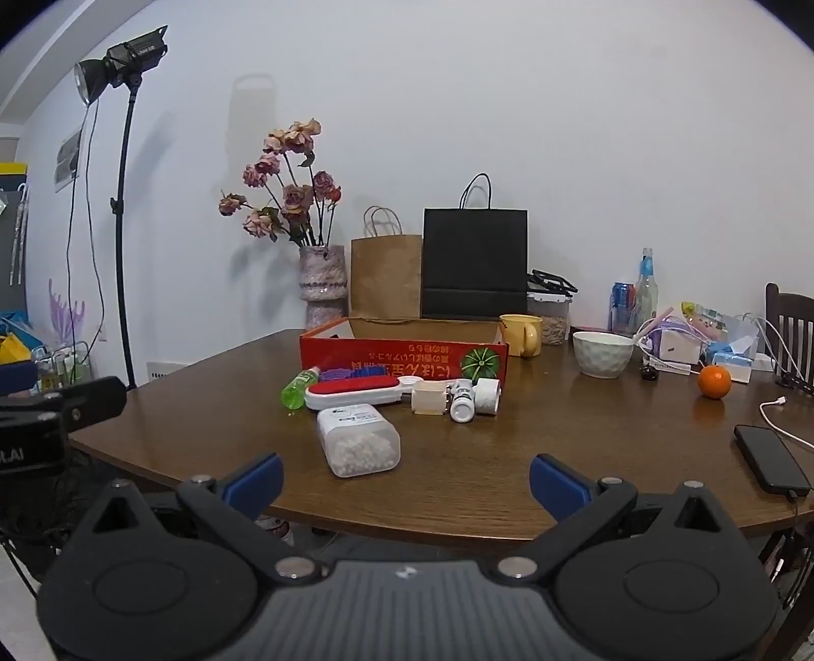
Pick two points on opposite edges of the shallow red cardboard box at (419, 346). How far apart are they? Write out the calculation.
Real span ≈ 33.1 cm
Opposite edges: (300, 337), (507, 354)
Span in pixels = sqrt((507 - 300)^2 + (354 - 337)^2) = 208 px
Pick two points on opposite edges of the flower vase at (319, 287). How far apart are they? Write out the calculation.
Real span ≈ 12.8 cm
Opposite edges: (300, 288), (347, 286)
Span in pixels = sqrt((347 - 300)^2 + (288 - 286)^2) = 47 px
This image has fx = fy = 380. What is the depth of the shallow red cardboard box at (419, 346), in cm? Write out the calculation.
Depth = focal length * real span / span in pixels = 380 * 33.1 / 208 = 60.5 cm
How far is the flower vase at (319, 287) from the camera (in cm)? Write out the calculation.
Depth = focal length * real span / span in pixels = 380 * 12.8 / 47 = 103.5 cm
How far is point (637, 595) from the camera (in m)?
0.043
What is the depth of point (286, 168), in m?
1.003
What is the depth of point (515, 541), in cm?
27.2
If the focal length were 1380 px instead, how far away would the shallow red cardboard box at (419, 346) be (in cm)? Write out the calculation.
Depth = focal length * real span / span in pixels = 1380 * 33.1 / 208 = 219.6 cm
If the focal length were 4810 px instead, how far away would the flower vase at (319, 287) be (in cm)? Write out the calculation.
Depth = focal length * real span / span in pixels = 4810 * 12.8 / 47 = 1310.0 cm
